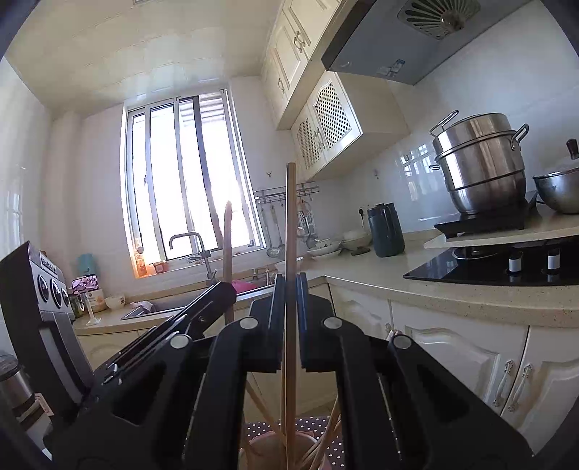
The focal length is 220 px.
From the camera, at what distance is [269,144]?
1535mm

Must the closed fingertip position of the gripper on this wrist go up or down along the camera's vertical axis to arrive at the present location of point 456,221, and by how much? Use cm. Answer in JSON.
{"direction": "up", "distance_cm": 4.0}

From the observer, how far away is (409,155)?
1007 mm

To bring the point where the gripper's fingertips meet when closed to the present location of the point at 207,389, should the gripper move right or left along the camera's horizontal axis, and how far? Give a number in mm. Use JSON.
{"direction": "left", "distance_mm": 24}

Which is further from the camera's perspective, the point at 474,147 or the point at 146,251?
the point at 146,251

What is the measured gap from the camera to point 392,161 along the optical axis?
44.70 inches

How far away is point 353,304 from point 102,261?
1536mm

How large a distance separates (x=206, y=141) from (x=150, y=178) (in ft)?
1.66

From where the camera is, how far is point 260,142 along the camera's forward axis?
151.8 cm

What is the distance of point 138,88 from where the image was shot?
120.4 centimetres

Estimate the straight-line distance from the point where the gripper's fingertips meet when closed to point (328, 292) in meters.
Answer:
0.83

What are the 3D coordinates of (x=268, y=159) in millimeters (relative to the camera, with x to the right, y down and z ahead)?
(-155, -441, 1517)

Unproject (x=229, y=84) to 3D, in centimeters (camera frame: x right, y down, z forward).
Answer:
(-49.3, -113.1, 151.8)

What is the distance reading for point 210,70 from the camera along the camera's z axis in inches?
53.70

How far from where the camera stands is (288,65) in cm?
106.4

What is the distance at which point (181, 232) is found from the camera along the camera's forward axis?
1.40m

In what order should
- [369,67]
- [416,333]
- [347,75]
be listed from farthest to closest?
1. [347,75]
2. [369,67]
3. [416,333]

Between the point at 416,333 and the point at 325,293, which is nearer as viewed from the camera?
the point at 416,333

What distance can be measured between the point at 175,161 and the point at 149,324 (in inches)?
46.00

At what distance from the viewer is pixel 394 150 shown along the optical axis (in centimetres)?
109.6

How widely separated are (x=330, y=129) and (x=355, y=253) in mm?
685

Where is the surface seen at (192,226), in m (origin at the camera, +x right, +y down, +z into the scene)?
(-0.668, 0.024, 1.418)

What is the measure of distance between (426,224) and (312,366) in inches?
46.72

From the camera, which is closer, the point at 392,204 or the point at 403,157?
the point at 392,204

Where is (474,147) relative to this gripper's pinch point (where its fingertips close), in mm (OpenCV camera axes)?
(440, -217, 247)

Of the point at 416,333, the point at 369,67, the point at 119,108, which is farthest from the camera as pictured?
the point at 119,108

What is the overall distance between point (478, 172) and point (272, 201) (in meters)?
1.24
